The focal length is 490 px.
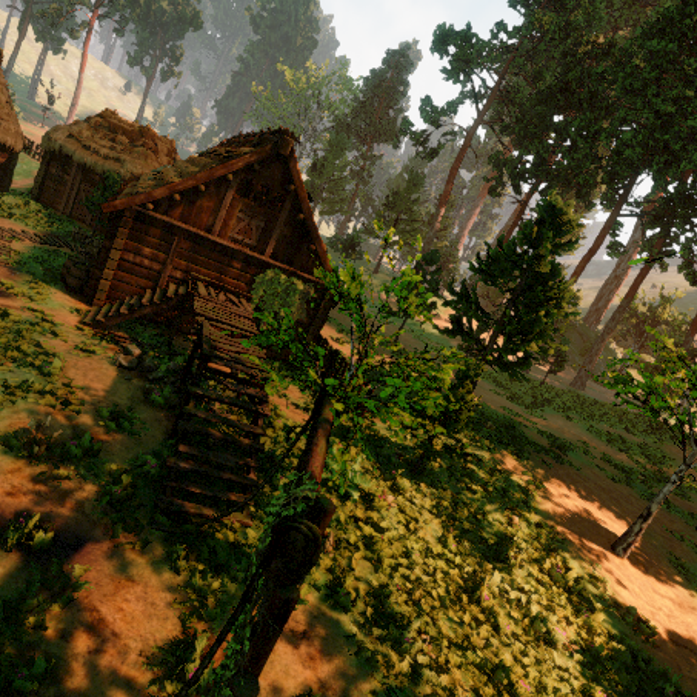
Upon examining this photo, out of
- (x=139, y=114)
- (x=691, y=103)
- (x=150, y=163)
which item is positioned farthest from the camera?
(x=139, y=114)

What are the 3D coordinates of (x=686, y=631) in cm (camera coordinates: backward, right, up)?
(-1300, 844, -707)

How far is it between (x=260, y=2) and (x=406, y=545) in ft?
299

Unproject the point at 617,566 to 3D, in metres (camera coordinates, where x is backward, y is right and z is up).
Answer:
(-14.17, 7.38, -6.00)

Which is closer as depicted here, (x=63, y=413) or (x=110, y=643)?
(x=110, y=643)

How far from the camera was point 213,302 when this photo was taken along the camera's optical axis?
15.1 m

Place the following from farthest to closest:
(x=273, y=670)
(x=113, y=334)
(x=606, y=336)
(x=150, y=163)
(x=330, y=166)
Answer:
1. (x=330, y=166)
2. (x=606, y=336)
3. (x=150, y=163)
4. (x=113, y=334)
5. (x=273, y=670)

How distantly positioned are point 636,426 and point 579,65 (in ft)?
86.6

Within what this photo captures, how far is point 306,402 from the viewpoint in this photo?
52.1ft

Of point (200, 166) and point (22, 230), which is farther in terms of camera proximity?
point (22, 230)

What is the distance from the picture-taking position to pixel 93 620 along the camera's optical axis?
20.7 ft

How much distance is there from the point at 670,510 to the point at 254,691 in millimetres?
20964

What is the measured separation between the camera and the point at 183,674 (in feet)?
20.2

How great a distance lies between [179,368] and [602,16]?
44.9 m

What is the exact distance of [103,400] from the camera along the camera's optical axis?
10.6 meters

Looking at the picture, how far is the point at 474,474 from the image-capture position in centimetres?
1513

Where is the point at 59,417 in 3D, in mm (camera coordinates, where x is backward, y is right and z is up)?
(-9556, -5777, -1363)

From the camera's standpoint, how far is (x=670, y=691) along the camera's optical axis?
33.4 ft

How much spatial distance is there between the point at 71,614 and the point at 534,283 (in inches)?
665

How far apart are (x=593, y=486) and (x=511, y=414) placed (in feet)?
18.8

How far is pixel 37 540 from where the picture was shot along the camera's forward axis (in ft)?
22.1

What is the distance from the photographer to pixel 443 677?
7.71m
